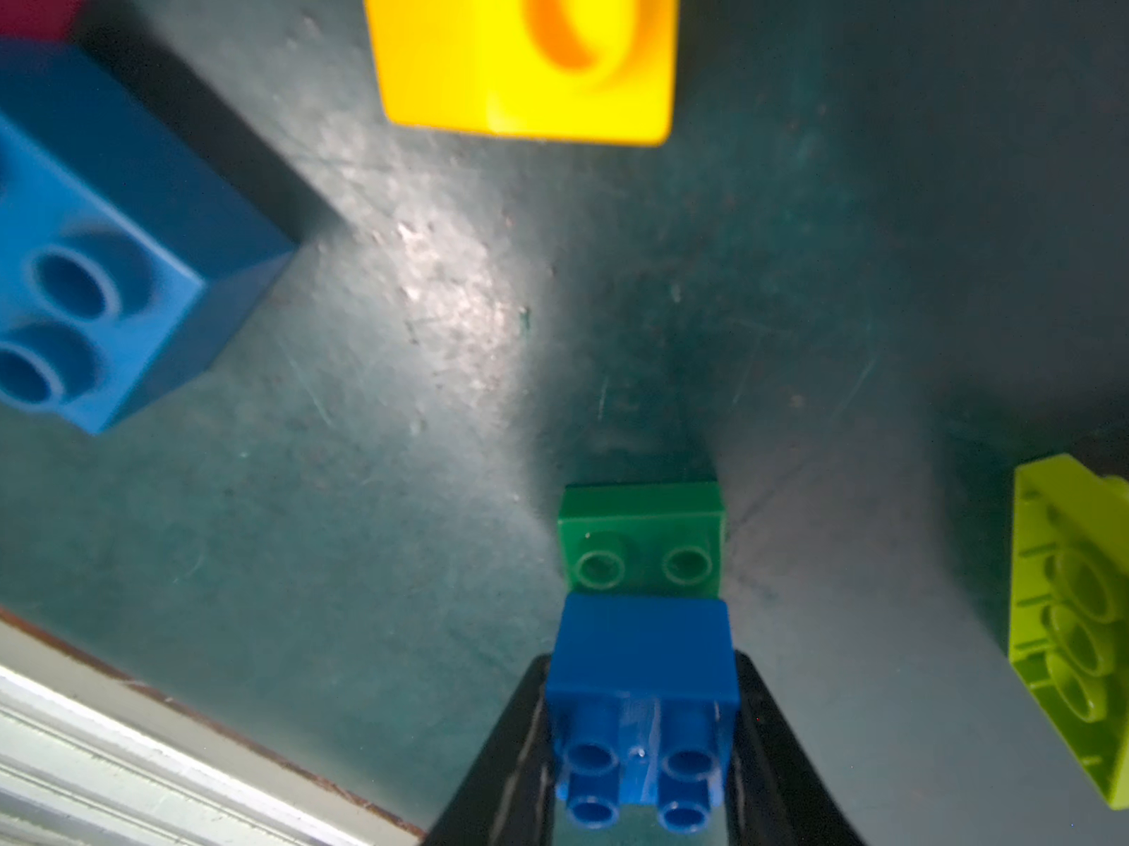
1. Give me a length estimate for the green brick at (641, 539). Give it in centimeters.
around 3 cm
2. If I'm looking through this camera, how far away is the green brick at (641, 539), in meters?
About 0.09 m from the camera.
